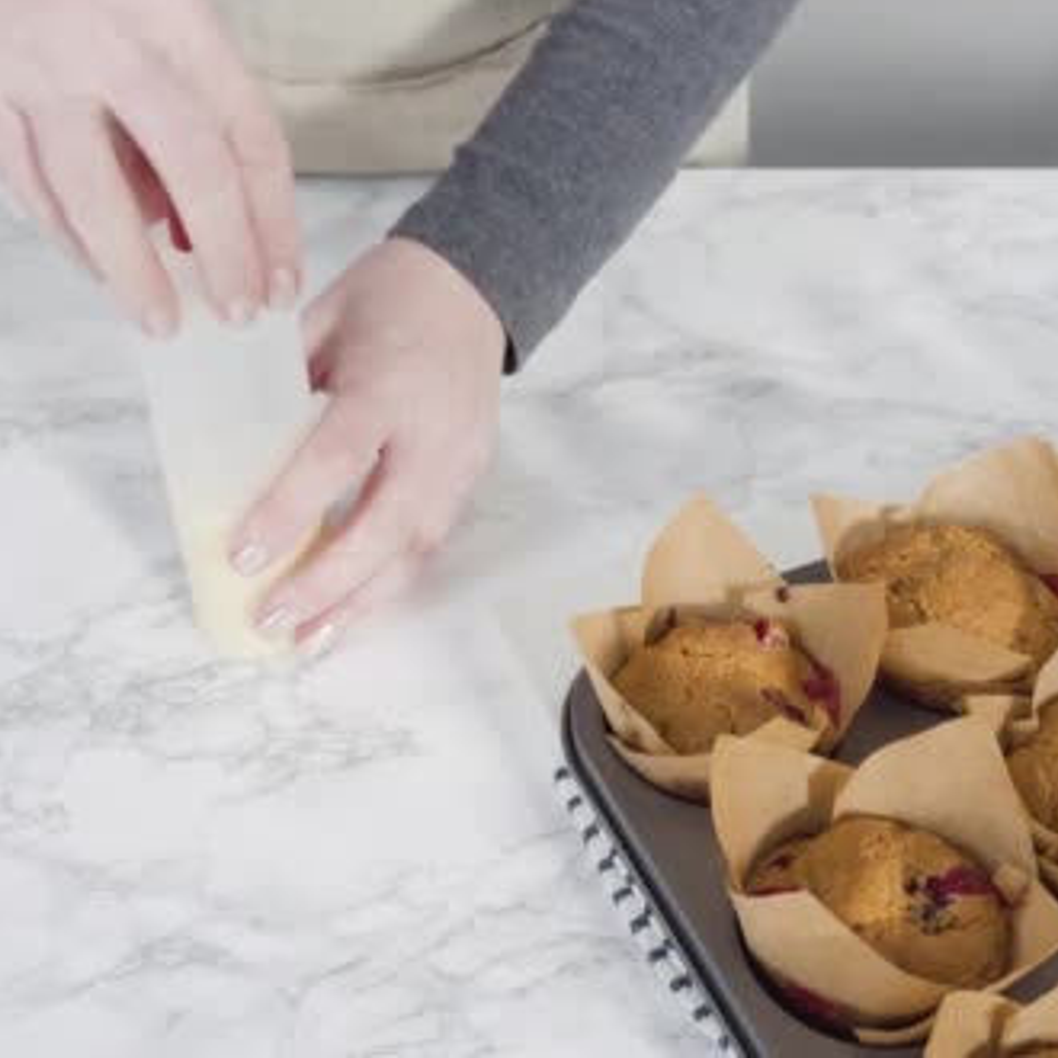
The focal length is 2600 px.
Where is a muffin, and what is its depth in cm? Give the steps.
Location: (899, 896)
Opposite edges: (783, 844), (1011, 947)
Size in the image = √((1011 − 783)² + (947 − 844)²) = 250 px
True size ≈ 6.9 cm
Depth = focal length × true size / size in the image = 2600 × 6.9 / 250 = 71.8 cm
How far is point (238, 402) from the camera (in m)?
0.779
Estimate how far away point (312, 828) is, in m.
0.806
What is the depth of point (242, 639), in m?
0.859
